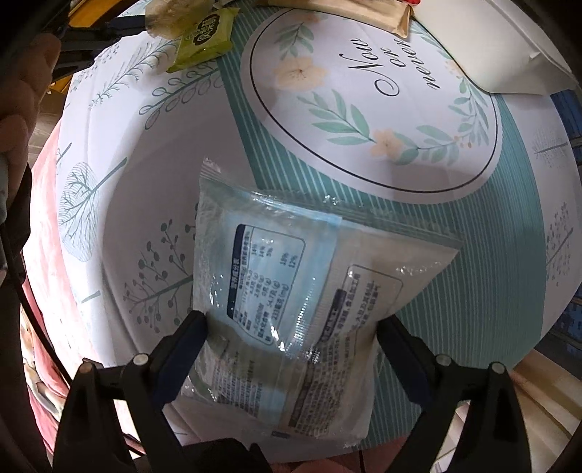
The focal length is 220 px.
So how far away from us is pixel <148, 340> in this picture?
Approximately 13.3 centimeters.
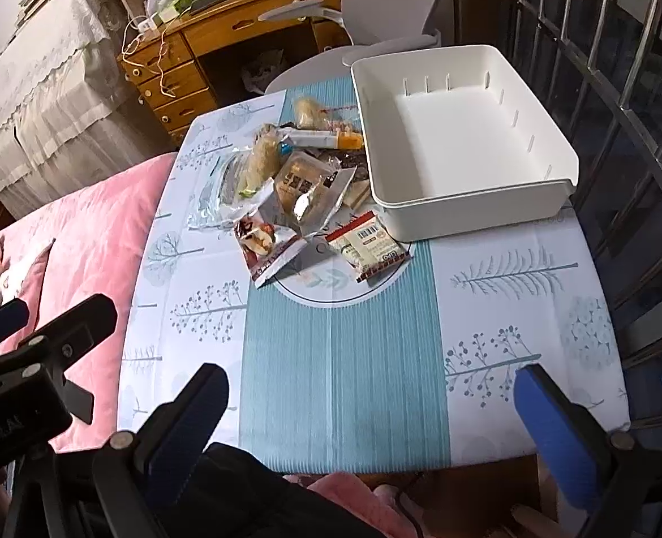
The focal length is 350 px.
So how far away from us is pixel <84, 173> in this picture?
Approximately 152.5 centimeters.
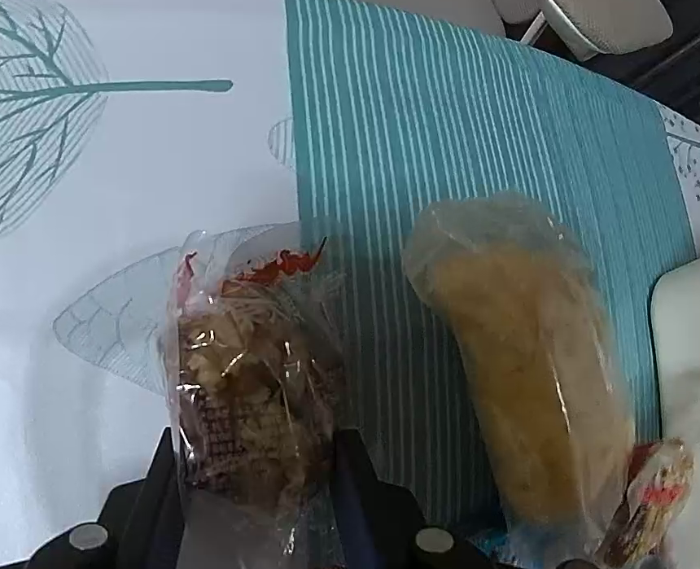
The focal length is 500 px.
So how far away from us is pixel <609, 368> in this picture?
Approximately 13.5 centimeters.
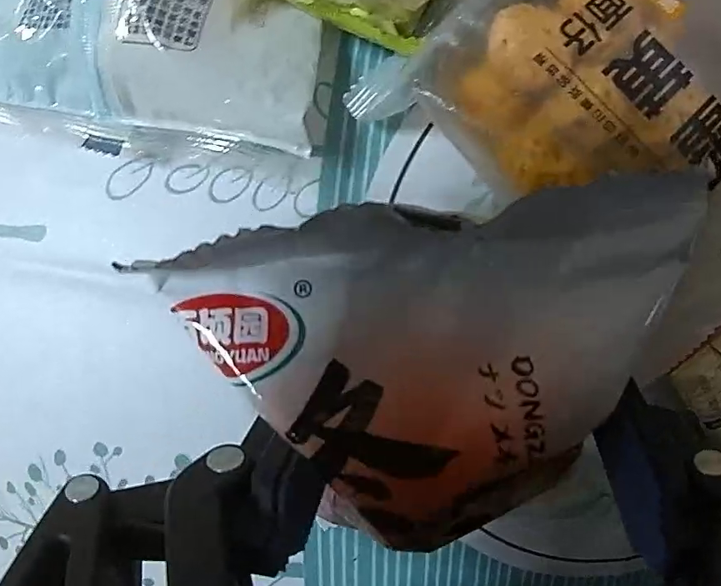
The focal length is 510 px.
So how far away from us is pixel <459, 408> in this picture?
Approximately 8.0 centimeters.
